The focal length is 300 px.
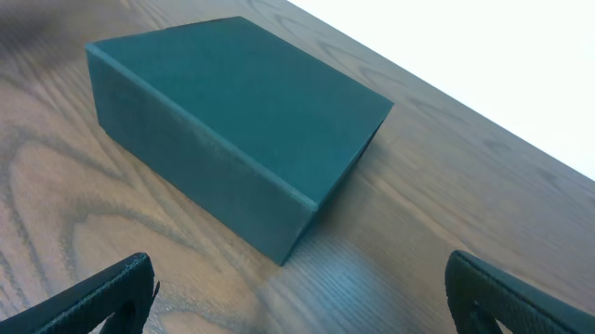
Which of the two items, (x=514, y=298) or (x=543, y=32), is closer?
(x=514, y=298)

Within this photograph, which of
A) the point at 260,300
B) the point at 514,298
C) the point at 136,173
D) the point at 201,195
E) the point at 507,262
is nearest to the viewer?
the point at 514,298

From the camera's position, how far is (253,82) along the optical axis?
246mm

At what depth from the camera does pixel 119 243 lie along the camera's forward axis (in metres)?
0.218

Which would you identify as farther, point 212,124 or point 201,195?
point 201,195

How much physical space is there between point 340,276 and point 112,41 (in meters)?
0.257

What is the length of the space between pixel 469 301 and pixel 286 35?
0.538m

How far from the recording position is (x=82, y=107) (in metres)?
0.295

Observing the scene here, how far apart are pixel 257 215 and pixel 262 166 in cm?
4.4

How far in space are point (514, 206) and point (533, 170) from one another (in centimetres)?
12.6

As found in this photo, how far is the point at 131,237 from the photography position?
0.223 m

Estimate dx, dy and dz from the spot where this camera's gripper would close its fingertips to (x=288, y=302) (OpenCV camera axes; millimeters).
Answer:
(-4, 67, 128)

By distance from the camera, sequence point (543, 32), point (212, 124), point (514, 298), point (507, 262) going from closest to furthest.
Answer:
point (514, 298), point (212, 124), point (507, 262), point (543, 32)

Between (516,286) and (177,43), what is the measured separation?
271 millimetres

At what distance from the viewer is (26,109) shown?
27.5 centimetres

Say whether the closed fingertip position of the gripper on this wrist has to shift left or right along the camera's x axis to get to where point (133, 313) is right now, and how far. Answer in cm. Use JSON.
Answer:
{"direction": "left", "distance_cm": 4.7}

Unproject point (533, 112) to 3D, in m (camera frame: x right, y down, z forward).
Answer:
(0.423, -0.094, 0.529)

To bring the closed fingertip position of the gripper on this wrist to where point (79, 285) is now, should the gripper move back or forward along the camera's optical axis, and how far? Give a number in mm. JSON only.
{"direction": "back", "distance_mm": 22}

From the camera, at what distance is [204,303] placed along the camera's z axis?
20.7cm

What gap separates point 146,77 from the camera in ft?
0.685

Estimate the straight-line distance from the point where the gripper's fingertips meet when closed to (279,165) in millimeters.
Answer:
101

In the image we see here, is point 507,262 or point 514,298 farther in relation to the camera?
point 507,262

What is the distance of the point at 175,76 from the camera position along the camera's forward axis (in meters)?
0.219

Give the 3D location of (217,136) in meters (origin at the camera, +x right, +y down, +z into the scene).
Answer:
(-0.049, -0.018, 0.192)

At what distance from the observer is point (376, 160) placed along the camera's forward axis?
36.8 cm

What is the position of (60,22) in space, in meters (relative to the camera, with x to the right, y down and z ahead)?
(-0.296, -0.181, 0.378)

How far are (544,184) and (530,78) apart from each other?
196 mm
